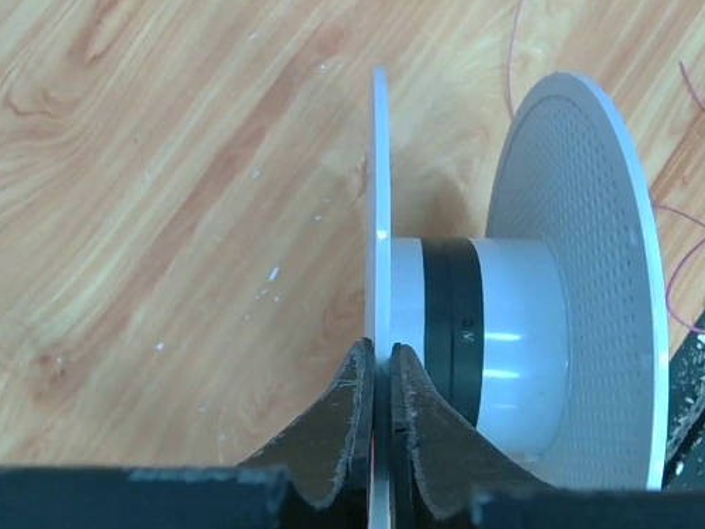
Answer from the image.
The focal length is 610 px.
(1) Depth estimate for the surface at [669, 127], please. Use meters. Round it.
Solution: Maybe 0.35 m.
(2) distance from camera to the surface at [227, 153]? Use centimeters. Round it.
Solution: The camera is 33 cm from the surface at [227, 153].
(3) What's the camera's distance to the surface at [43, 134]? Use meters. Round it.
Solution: 0.33 m or so.
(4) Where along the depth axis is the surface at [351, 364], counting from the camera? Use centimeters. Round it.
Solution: It's 12 cm away.
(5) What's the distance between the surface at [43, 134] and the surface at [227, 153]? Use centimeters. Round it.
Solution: Best guess: 9 cm.
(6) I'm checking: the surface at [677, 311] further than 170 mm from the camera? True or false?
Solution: true
